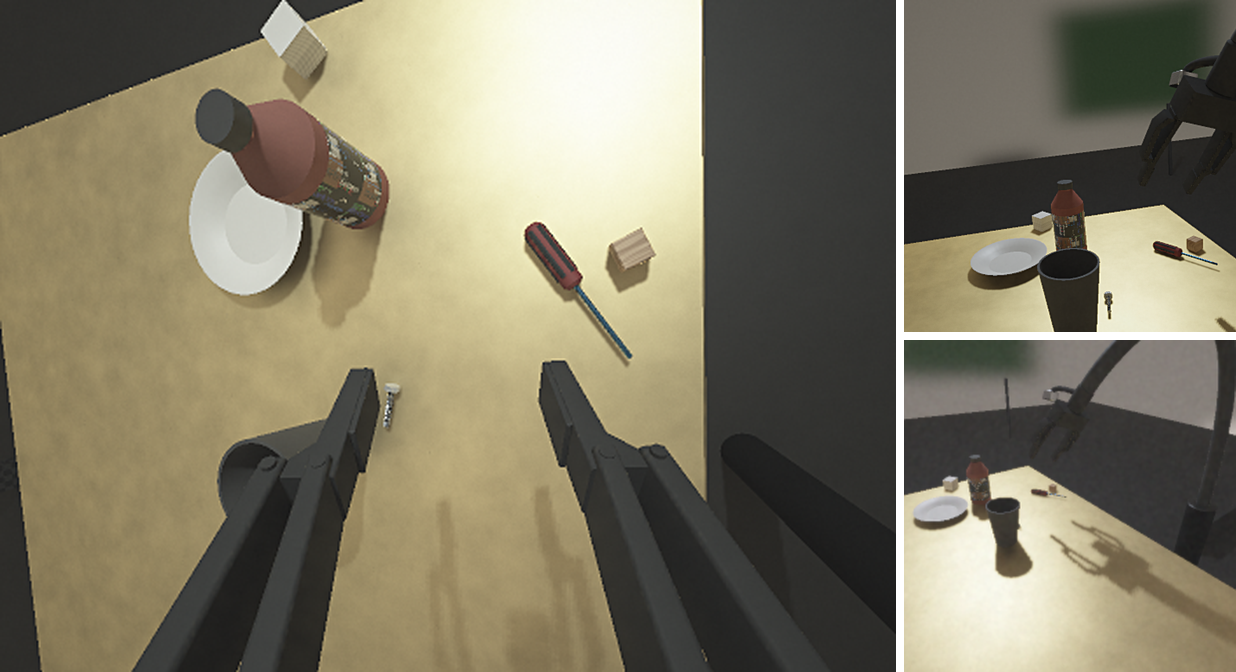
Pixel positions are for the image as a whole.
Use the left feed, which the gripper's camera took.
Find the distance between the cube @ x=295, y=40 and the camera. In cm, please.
That's 32.3 centimetres.
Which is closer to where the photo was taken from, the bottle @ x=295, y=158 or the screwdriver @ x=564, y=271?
The bottle, it seems.
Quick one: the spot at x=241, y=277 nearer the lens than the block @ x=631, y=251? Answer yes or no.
No.
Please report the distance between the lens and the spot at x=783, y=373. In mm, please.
It's roughly 795 millimetres from the lens.
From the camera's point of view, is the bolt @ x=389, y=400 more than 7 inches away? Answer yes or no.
Yes.
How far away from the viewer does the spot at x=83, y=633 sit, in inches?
The camera is 21.8 inches from the spot at x=83, y=633.
